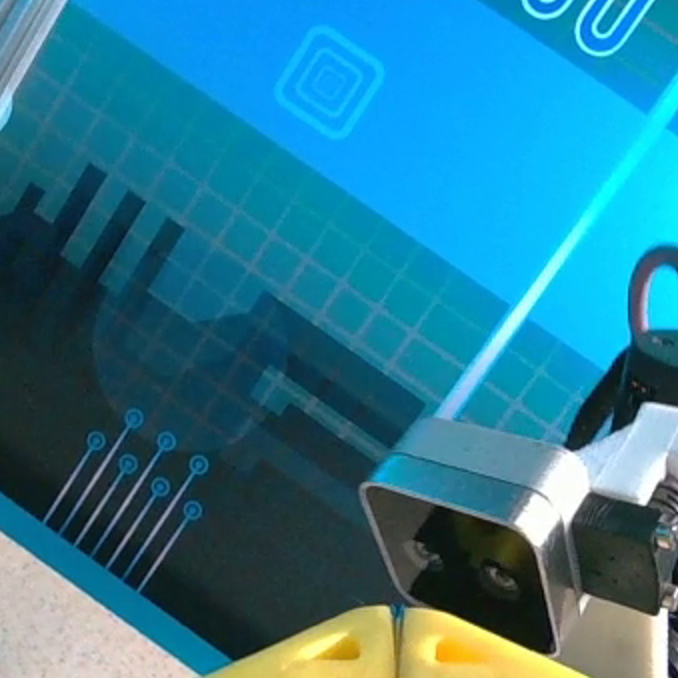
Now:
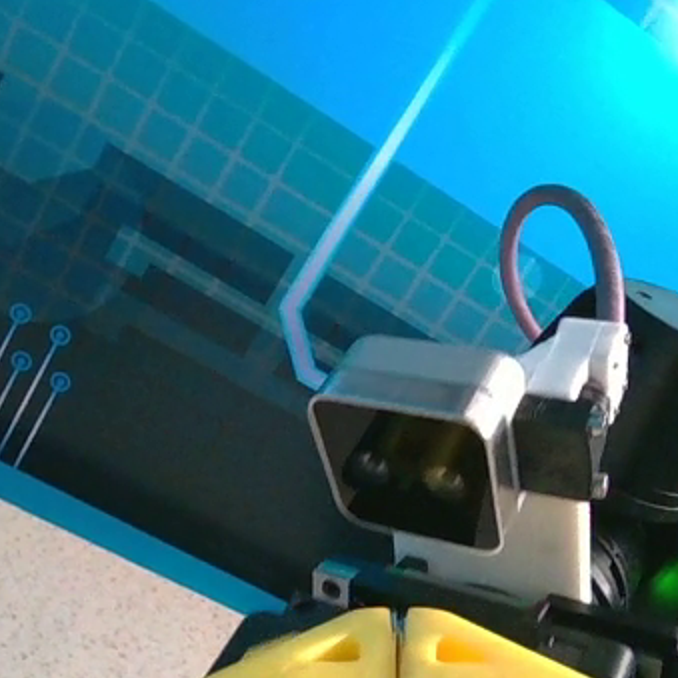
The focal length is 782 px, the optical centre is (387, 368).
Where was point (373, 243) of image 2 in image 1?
[503, 396]
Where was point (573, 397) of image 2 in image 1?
moved
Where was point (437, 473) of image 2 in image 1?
moved
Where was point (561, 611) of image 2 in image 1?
moved
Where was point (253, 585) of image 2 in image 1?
out of view
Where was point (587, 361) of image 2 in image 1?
moved
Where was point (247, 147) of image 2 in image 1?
[389, 300]
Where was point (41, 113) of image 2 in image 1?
[211, 262]
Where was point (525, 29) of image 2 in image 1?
[659, 202]
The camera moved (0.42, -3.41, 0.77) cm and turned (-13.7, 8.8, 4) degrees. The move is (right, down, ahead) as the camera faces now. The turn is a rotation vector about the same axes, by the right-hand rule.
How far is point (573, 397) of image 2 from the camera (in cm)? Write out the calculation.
Match in image 1: it moved, so can't triangulate
Estimated depth ≈ 15.8 cm
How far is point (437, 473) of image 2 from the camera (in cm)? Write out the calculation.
Match in image 1: it moved, so can't triangulate
Estimated depth ≈ 16.3 cm
